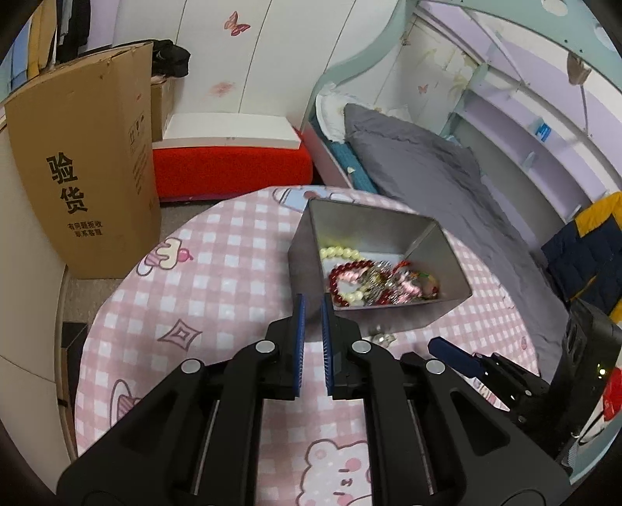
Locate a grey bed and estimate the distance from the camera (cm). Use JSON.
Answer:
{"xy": [420, 171], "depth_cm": 98.5}

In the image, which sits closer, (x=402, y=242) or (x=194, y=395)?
(x=194, y=395)

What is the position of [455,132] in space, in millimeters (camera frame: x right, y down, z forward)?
(1162, -877, 1584)

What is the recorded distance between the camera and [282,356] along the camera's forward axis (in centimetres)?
7.7

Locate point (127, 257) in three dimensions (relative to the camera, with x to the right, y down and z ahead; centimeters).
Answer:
(-67.8, 6.2, 68.5)

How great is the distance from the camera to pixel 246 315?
17.6 centimetres

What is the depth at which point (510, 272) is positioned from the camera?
72.3cm

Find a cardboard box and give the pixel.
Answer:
(86, 163)

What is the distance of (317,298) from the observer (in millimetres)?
149

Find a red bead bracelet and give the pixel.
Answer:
[342,280]

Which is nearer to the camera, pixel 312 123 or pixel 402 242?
pixel 402 242

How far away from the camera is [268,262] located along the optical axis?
0.705 feet

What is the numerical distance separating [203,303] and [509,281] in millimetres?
992

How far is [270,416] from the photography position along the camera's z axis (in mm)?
132

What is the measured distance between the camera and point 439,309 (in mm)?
177

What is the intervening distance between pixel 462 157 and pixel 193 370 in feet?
5.615

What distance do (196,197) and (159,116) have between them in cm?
43.5

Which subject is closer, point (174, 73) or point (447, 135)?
point (174, 73)

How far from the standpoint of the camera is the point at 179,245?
194mm

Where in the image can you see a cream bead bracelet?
(338, 253)

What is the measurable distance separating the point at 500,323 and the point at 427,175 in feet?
2.869
